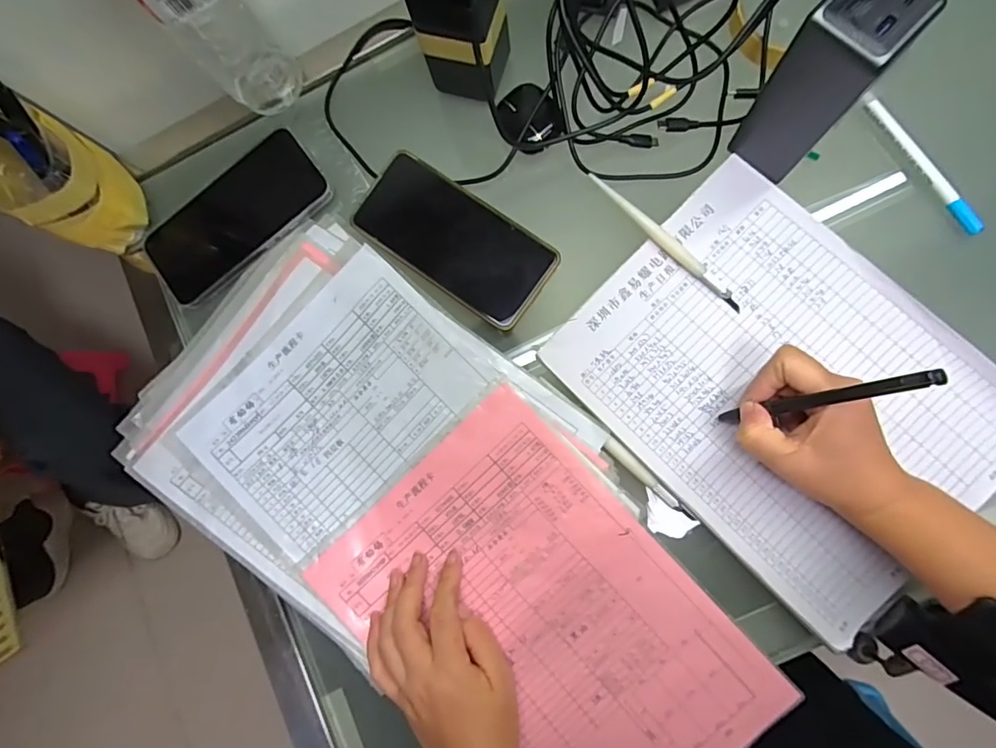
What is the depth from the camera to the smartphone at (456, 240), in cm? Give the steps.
Opposite edges: (374, 184), (536, 295)
Real size parallel to the image plane ≈ 15.7 cm
Size in the image = sqrt((536 - 374)^2 + (295 - 184)^2) = 196 px
Focal length ≈ 490 px
Depth = focal length * real size / size in the image = 490 * 15.7 / 196 = 39.2 cm
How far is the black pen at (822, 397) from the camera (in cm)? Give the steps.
Opposite edges: (717, 418), (946, 376)
Real size parallel to the image plane ≈ 14.1 cm
Size in the image = sqrt((946 - 717)^2 + (418 - 376)^2) = 233 px
Depth = focal length * real size / size in the image = 490 * 14.1 / 233 = 29.7 cm
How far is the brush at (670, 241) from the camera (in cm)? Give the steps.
Opposite edges: (588, 175), (737, 304)
Real size parallel to the image plane ≈ 15.2 cm
Size in the image = sqrt((737 - 588)^2 + (304 - 175)^2) = 197 px
Depth = focal length * real size / size in the image = 490 * 15.2 / 197 = 37.8 cm
